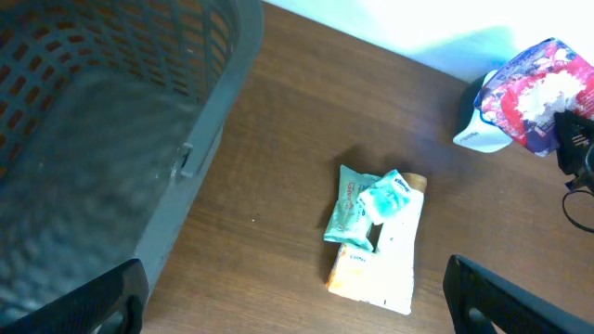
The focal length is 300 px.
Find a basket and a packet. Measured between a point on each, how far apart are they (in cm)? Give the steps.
Basket: at (124, 70), depth ≈ 44.2 cm
Packet: at (349, 225), depth ≈ 46.0 cm
Difference in the image plane ≈ 40.8 cm
Depth difference = 46.0 - 44.2 = 1.8 cm
Straight-line distance = √(difference in the image plane² + depth difference²) = √(40.8² + 1.8²) = 40.8 cm
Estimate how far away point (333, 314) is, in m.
0.463
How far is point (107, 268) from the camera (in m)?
0.396
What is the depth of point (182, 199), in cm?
20.5
